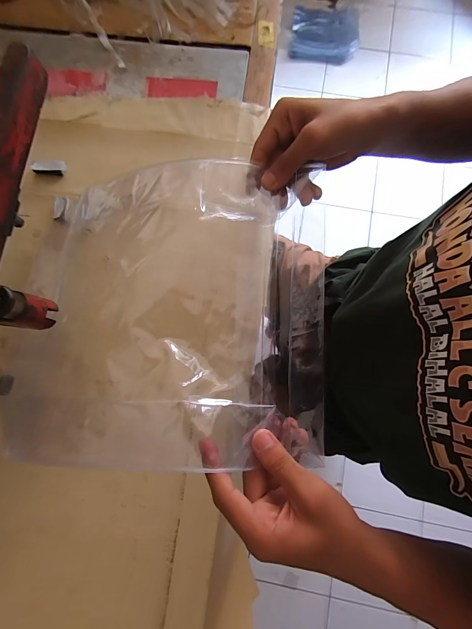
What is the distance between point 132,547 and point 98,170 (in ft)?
1.36

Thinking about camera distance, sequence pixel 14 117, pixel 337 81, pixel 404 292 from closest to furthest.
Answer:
pixel 404 292, pixel 14 117, pixel 337 81

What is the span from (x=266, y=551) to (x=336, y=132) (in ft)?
1.13

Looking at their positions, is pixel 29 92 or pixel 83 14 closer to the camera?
pixel 29 92

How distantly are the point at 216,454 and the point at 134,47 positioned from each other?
52.5 centimetres

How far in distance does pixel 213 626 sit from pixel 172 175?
0.45 meters

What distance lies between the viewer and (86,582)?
0.884 feet

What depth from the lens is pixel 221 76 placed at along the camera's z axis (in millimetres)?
385

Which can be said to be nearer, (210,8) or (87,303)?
(87,303)

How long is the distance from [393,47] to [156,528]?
2.56m

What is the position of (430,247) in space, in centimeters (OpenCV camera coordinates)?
(16.4, -5.7, 24.5)

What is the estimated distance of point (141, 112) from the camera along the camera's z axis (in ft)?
1.22

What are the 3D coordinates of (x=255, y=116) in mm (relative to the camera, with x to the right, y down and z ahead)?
(25, -253, 371)

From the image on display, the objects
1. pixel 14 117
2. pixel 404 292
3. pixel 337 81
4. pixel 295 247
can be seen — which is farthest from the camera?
pixel 337 81

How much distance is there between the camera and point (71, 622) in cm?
26.4

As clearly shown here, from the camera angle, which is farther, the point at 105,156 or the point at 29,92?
the point at 105,156

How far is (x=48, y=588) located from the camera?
0.27 metres

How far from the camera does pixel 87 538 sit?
0.28 metres

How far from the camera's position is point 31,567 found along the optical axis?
0.27m

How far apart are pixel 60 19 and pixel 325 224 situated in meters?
1.31

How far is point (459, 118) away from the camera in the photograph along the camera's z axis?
30.9 centimetres

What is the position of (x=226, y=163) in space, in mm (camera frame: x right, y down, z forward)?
(-9, -149, 287)

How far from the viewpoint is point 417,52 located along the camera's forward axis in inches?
70.26
